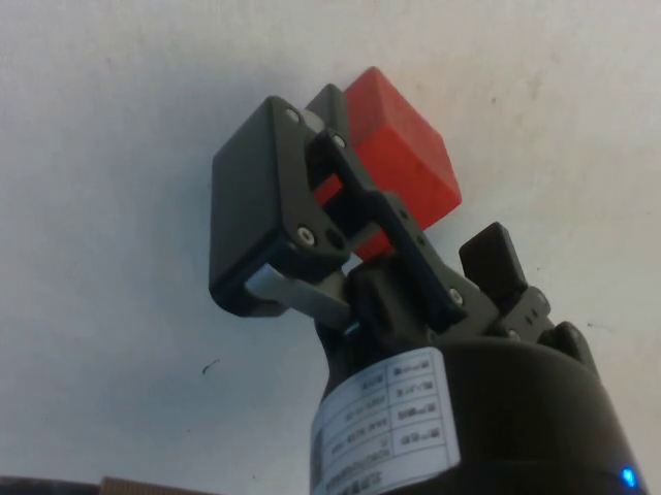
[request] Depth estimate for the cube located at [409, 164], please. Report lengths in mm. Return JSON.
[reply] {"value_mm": 234}
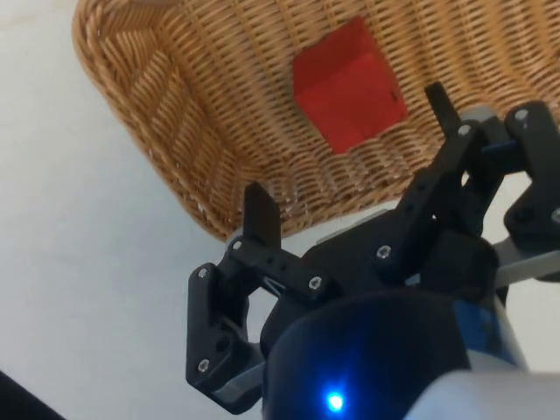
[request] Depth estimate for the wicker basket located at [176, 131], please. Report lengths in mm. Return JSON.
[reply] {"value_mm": 348}
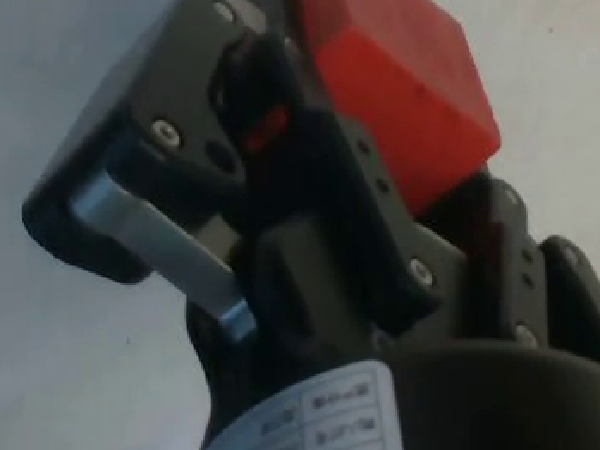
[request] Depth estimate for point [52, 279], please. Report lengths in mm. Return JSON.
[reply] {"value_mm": 496}
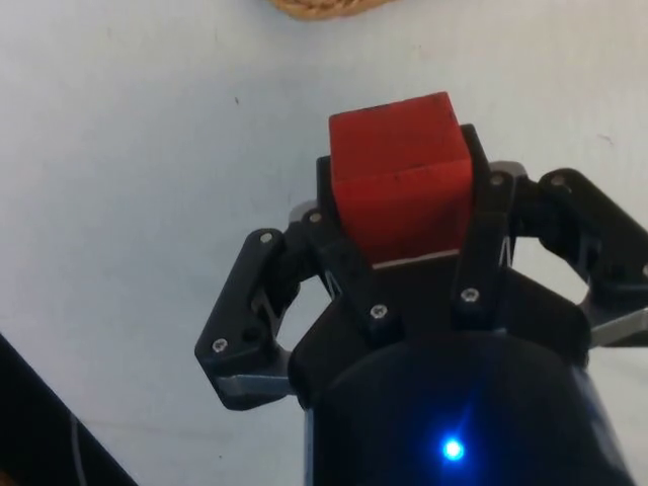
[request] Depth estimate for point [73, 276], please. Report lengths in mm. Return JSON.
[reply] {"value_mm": 530}
